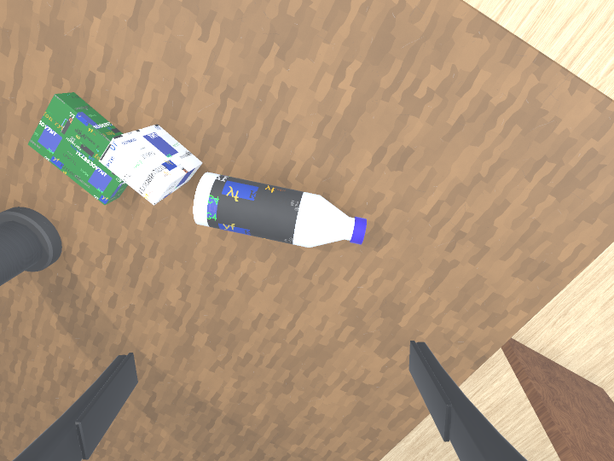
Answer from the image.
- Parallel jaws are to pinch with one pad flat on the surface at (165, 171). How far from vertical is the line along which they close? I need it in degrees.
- 90°.
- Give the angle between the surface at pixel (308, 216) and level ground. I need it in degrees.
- 31°.
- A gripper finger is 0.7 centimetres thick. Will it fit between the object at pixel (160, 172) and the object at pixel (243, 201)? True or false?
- True.
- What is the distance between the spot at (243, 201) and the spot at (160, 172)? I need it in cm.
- 8.5 centimetres.
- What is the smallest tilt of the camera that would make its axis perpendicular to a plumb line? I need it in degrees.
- 65°.
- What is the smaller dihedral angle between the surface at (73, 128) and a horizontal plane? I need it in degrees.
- 0°.
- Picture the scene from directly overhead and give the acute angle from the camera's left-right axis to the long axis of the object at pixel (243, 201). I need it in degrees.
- 10°.
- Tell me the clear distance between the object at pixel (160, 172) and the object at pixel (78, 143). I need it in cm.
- 0.7 centimetres.
